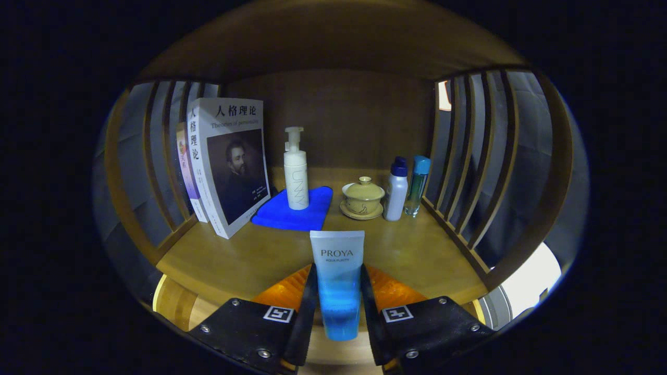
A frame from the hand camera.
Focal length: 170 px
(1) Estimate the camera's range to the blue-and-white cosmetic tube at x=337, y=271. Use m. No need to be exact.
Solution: Maybe 0.12 meters.
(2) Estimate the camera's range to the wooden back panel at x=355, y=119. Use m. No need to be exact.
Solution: Maybe 0.35 meters.
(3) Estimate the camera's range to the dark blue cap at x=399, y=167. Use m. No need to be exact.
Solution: Maybe 0.28 meters.
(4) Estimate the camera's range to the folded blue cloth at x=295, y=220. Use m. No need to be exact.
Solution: Maybe 0.29 meters.
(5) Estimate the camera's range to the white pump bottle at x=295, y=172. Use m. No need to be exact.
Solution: Maybe 0.30 meters.
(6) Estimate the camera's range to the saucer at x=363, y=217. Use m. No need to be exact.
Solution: Maybe 0.31 meters.
